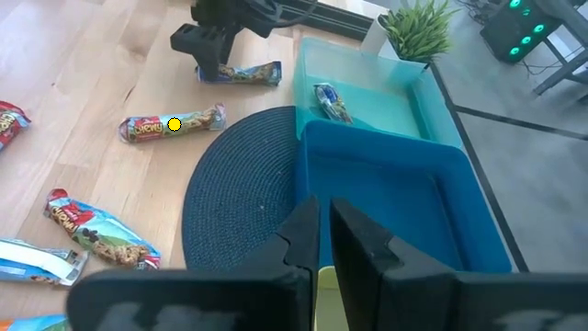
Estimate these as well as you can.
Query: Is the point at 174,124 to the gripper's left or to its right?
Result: left
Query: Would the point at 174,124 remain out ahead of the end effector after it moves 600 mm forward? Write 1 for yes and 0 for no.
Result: 0
